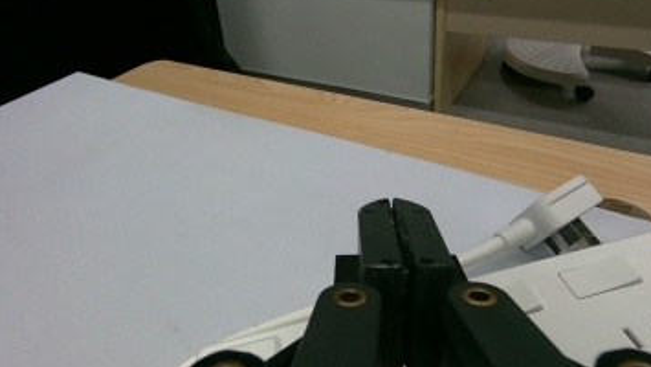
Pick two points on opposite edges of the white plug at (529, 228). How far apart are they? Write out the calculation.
Real size ≈ 1.4 cm
Opposite edges: (521, 215), (538, 241)
Size in pixels = √((538 − 521)² + (241 − 215)²) = 31 px
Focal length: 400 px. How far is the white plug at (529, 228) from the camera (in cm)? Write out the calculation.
Distance = focal length × real size / size in pixels = 400 × 1.4 / 31 = 18.1 cm
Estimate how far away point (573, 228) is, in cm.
18.7
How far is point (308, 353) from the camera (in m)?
0.057
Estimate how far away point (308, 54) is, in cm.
147.7
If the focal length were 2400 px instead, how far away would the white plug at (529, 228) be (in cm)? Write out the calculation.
Distance = focal length × real size / size in pixels = 2400 × 1.4 / 31 = 108.4 cm
